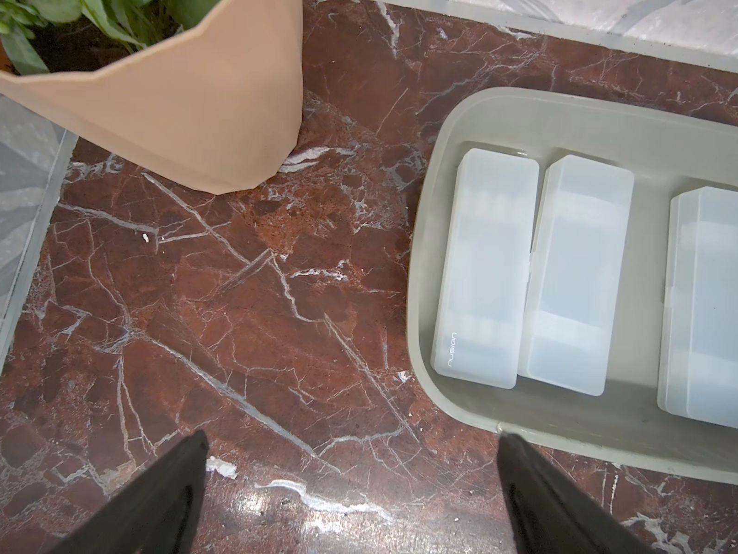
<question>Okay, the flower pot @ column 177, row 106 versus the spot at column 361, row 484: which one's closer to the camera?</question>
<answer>The flower pot @ column 177, row 106</answer>
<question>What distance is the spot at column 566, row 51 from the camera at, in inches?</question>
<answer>14in</answer>
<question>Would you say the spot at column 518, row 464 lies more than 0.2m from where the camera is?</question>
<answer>No</answer>
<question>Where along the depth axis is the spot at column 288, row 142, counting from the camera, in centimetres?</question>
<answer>28cm</answer>
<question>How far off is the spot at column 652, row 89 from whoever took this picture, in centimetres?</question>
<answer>35cm</answer>
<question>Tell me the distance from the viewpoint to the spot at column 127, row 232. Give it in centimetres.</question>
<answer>29cm</answer>
